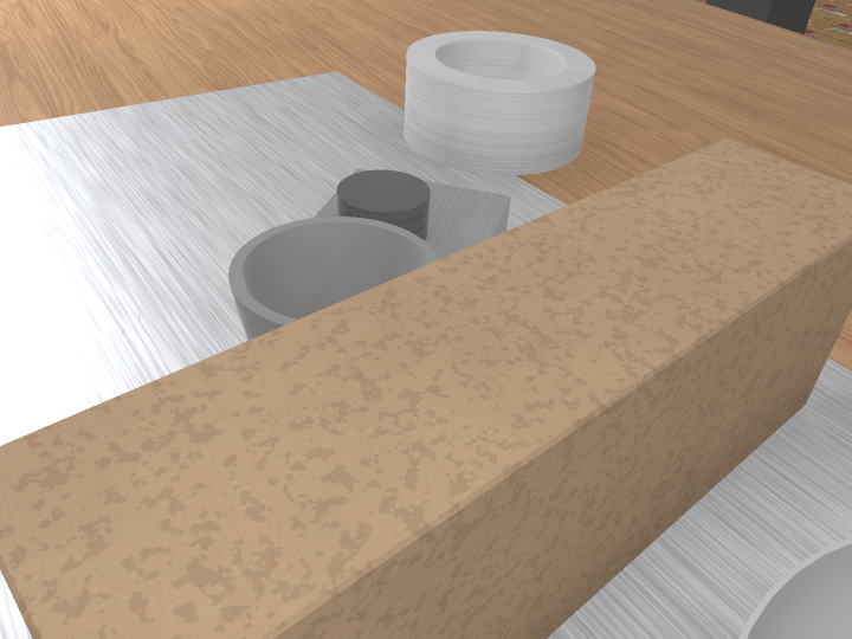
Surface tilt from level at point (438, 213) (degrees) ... 0°
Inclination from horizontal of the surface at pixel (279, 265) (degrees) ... 81°
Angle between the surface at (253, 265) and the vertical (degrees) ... 7°
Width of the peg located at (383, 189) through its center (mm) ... 34 mm
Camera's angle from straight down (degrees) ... 54°
